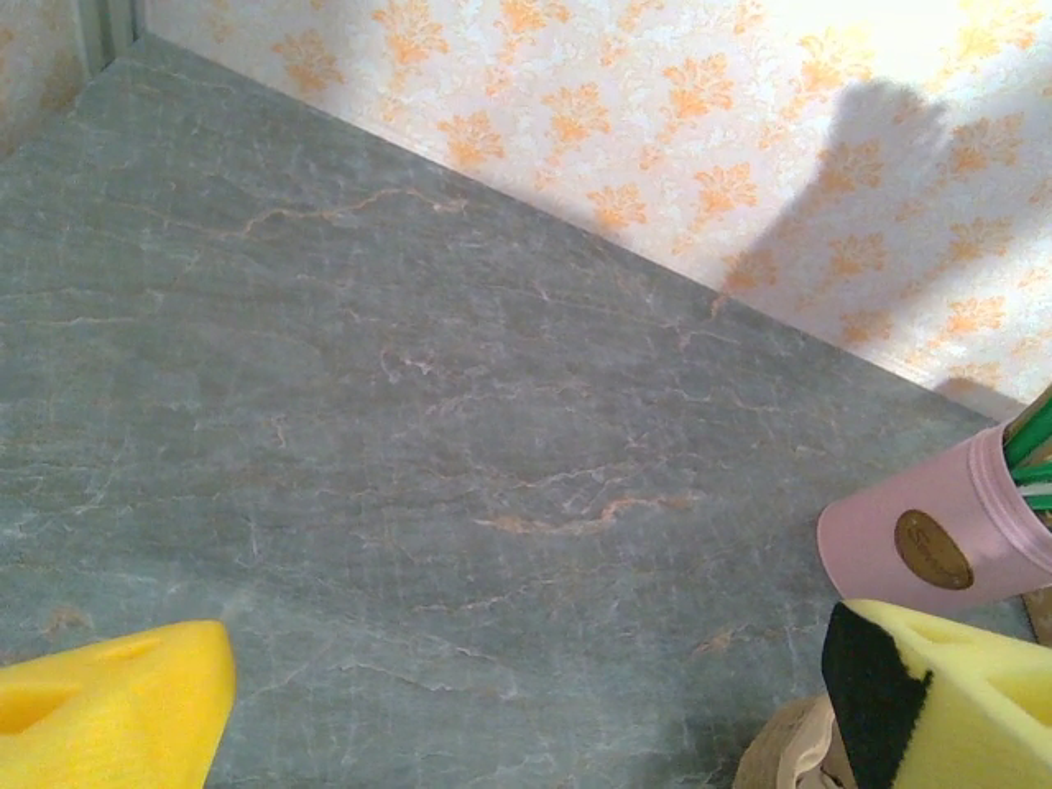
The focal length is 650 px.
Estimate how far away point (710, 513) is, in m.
0.489
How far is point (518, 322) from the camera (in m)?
0.512
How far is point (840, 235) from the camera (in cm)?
57.1
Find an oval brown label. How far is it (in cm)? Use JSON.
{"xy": [929, 551], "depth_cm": 43.3}
